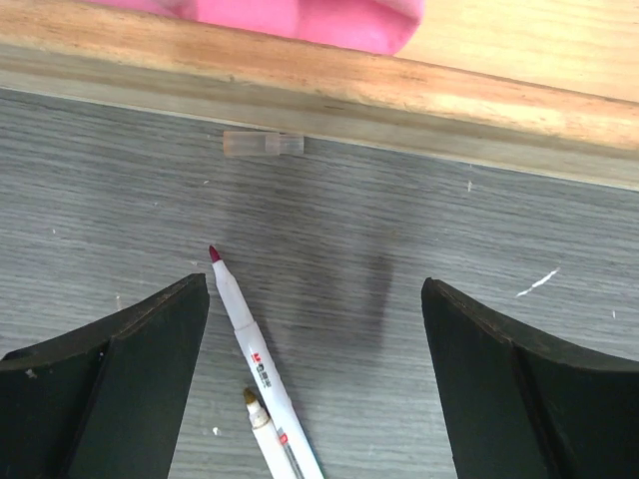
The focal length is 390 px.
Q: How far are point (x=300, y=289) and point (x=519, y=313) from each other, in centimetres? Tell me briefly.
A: As the crow flies, point (x=300, y=289) to point (x=519, y=313) is 10.2cm.
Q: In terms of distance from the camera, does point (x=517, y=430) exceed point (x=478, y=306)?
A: No.
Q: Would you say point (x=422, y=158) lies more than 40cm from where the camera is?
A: No.
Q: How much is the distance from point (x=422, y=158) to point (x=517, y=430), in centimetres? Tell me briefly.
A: The distance separating point (x=422, y=158) and point (x=517, y=430) is roughly 12.1cm.
